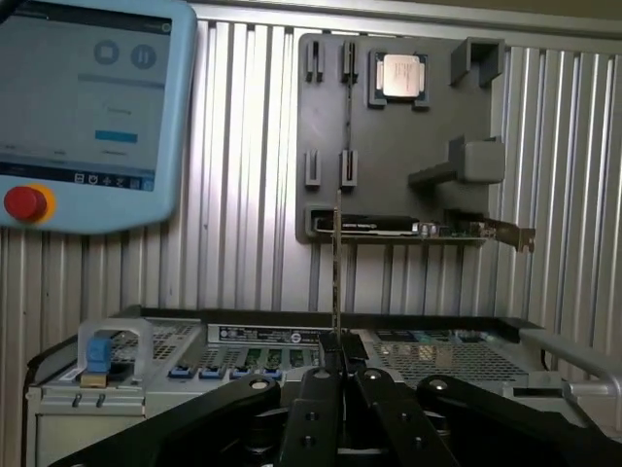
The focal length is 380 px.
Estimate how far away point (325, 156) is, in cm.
39.7
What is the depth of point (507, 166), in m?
0.419
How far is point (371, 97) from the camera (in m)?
0.390
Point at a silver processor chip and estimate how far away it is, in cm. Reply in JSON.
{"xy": [400, 73], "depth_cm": 38.6}
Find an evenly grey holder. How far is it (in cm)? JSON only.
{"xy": [420, 158], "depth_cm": 40.4}
